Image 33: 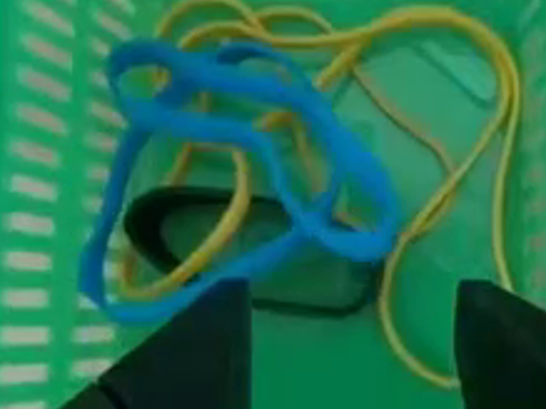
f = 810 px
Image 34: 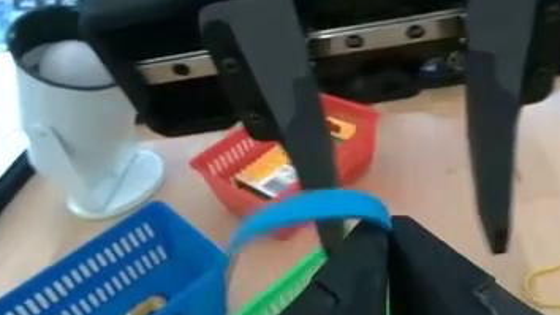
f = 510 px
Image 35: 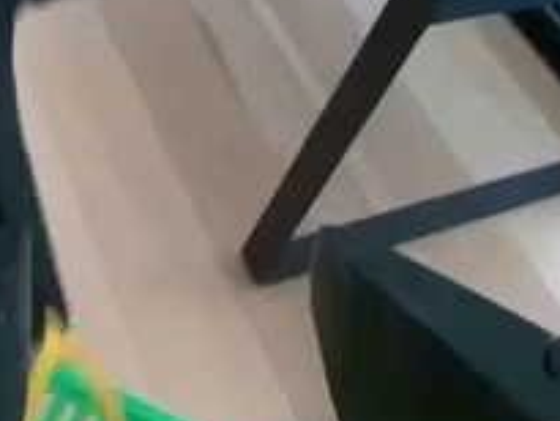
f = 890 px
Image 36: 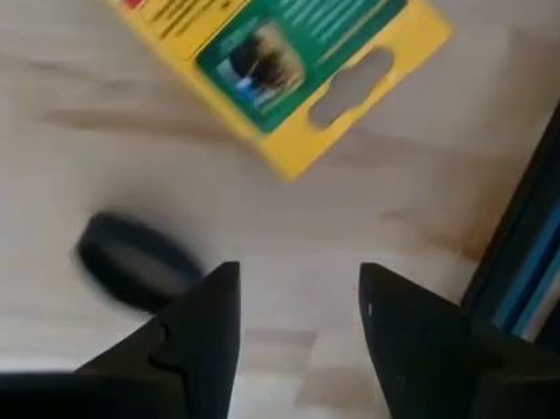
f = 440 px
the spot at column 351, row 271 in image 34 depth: 77 mm
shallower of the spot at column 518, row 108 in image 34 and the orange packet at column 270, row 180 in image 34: the spot at column 518, row 108 in image 34
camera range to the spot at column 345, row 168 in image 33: 175 mm
